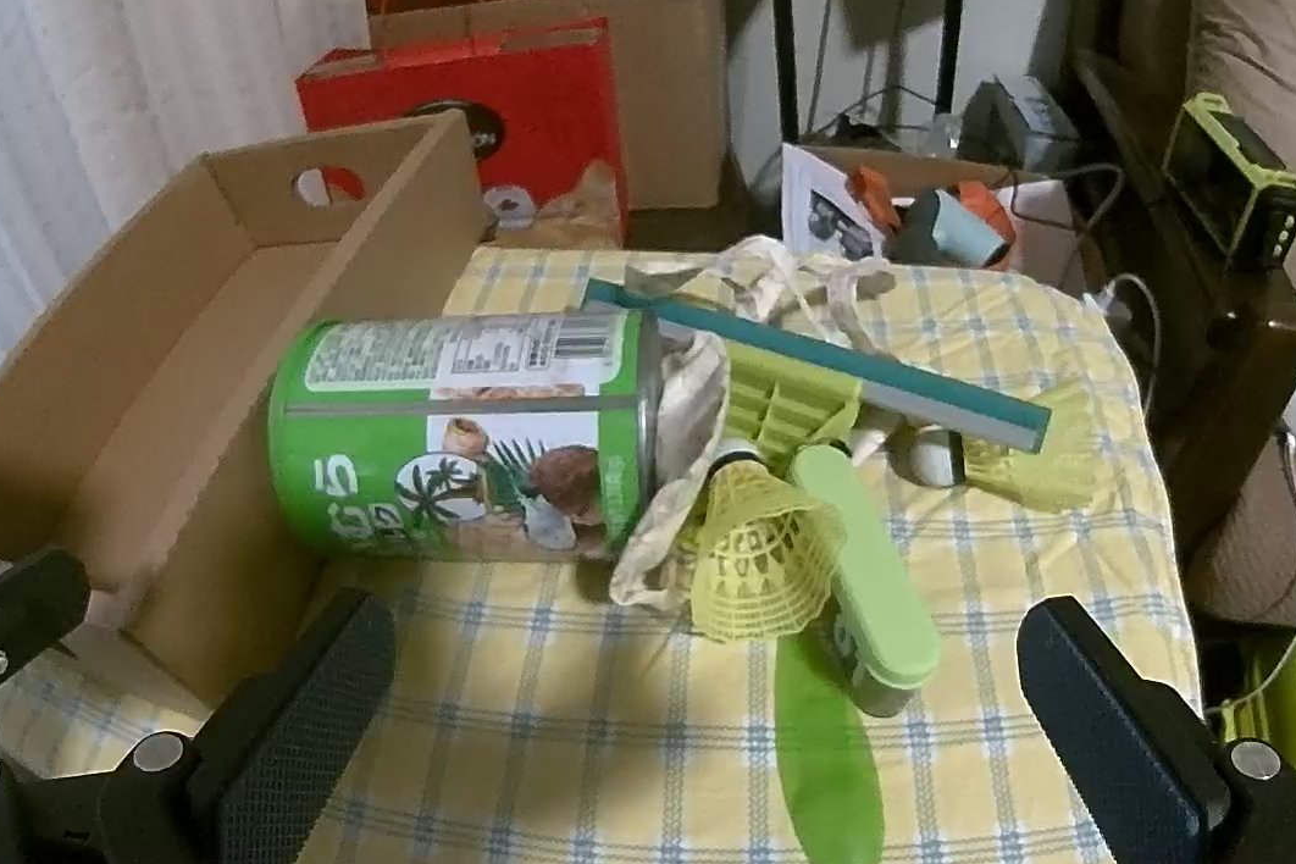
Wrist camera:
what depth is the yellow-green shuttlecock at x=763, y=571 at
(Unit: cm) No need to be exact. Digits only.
28
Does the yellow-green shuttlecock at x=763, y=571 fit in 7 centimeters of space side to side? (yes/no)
Yes
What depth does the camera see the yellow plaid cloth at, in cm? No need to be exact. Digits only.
23
